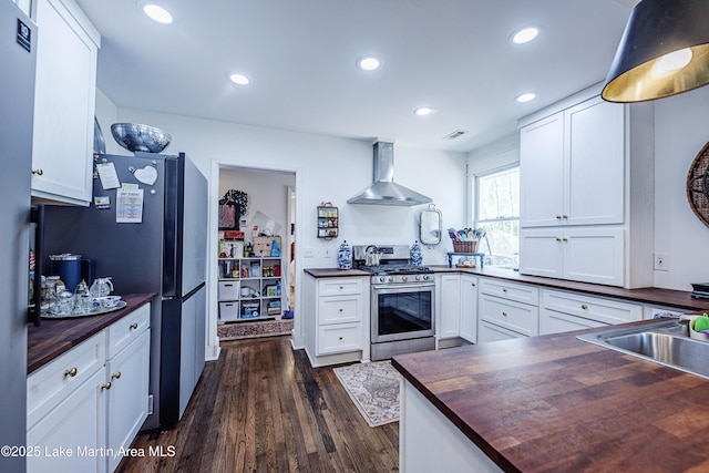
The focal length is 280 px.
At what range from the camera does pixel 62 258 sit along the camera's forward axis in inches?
61.7

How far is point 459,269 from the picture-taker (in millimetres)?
3336

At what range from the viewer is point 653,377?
795mm

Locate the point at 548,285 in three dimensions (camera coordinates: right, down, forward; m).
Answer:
(1.58, 0.40, 2.31)

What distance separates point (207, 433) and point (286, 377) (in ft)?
2.77

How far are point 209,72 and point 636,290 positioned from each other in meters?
3.52

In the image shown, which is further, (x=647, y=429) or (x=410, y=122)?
(x=410, y=122)

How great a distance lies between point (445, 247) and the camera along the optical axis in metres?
3.99

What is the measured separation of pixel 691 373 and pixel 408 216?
10.2ft

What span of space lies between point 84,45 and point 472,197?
4041mm

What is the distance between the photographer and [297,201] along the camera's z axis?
3334 millimetres

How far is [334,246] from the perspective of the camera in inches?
138

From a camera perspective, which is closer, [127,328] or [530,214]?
[127,328]

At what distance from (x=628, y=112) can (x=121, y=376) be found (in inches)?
145

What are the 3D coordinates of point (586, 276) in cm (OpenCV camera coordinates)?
(193, 33, 236)

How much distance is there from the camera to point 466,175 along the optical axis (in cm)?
411

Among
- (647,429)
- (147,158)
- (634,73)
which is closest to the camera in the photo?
(647,429)

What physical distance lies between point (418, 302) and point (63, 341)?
2.78m

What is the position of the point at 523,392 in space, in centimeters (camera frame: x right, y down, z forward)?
(42, 39, 71)

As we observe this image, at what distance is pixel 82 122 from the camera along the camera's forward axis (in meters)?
1.58

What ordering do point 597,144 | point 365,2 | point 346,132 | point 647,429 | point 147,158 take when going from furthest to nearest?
1. point 346,132
2. point 597,144
3. point 147,158
4. point 365,2
5. point 647,429

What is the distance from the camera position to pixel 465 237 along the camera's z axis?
3.62 metres
